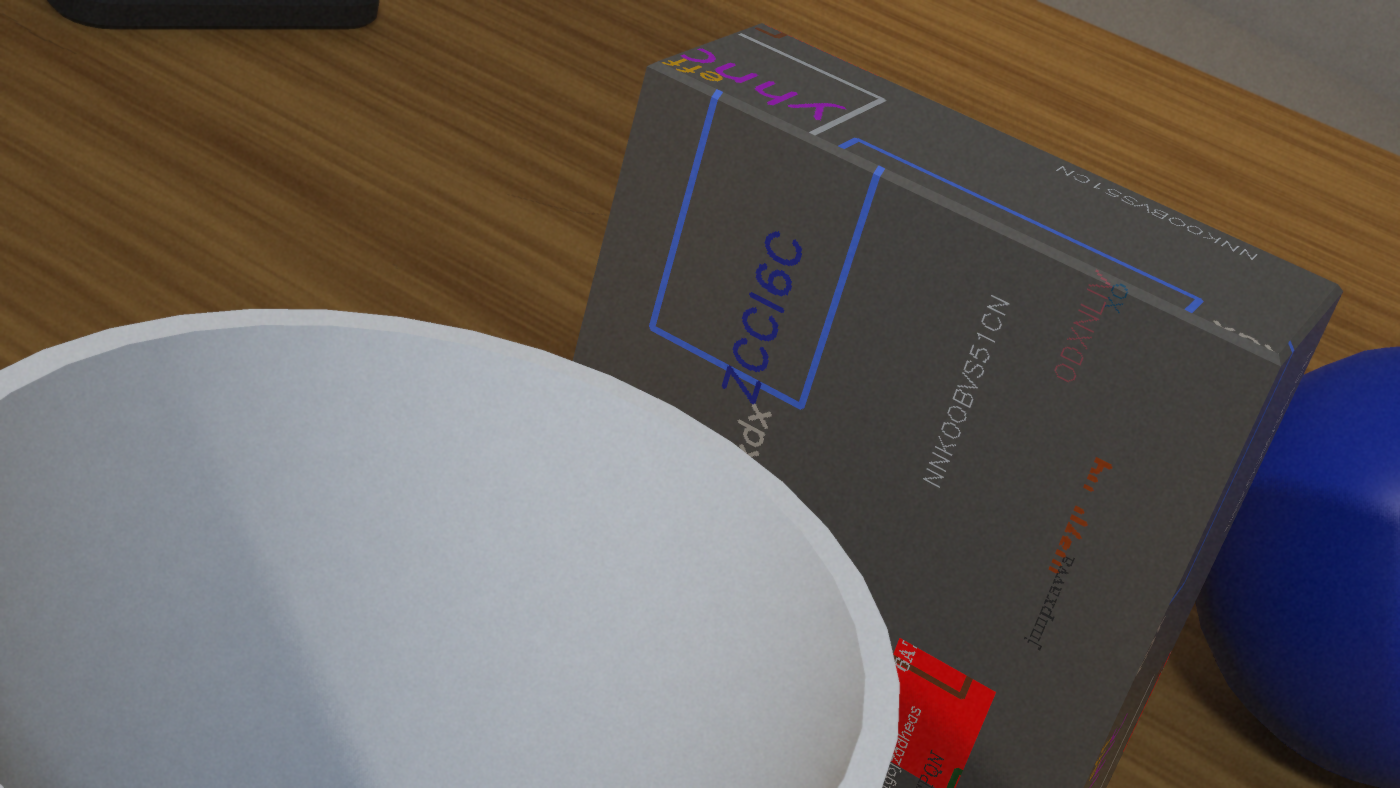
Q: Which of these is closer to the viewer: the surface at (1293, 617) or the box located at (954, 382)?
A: box located at (954, 382)
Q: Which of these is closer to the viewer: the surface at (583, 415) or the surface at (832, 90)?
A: surface at (583, 415)
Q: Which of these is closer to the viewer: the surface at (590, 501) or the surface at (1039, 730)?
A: surface at (590, 501)
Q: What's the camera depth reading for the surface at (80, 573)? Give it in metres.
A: 0.182
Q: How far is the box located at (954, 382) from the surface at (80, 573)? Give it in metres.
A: 0.096
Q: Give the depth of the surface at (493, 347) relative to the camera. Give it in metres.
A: 0.193
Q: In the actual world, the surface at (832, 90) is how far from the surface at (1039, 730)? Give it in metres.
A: 0.079
